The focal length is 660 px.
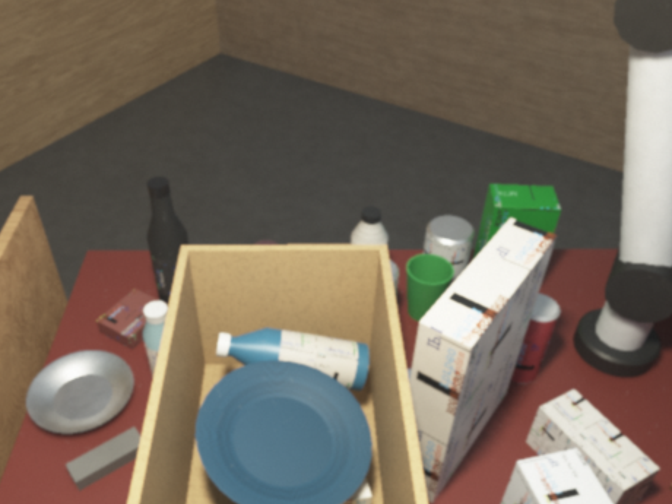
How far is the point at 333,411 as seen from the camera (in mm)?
790

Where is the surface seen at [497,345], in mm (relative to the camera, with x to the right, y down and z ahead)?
(177, 103, 734)

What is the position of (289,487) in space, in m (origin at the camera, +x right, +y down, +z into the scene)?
(-0.050, 0.258, 0.713)

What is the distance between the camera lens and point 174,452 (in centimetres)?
71.6

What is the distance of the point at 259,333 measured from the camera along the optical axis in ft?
2.718

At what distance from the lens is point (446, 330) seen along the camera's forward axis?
25.20 inches

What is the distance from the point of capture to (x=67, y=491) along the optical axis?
795 millimetres

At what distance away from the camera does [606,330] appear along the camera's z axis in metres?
0.967

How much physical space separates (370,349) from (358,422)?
180 mm

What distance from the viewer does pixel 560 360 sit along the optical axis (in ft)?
3.264

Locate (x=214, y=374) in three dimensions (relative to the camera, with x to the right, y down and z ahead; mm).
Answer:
(-177, 179, 944)

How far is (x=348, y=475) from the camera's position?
0.727 metres

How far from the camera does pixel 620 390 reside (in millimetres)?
954
